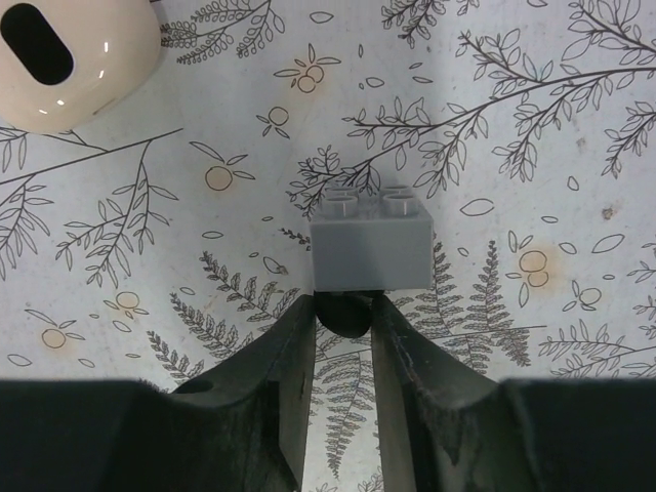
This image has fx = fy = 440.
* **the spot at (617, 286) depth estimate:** 144 mm
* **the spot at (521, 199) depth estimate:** 139 mm
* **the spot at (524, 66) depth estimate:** 128 mm
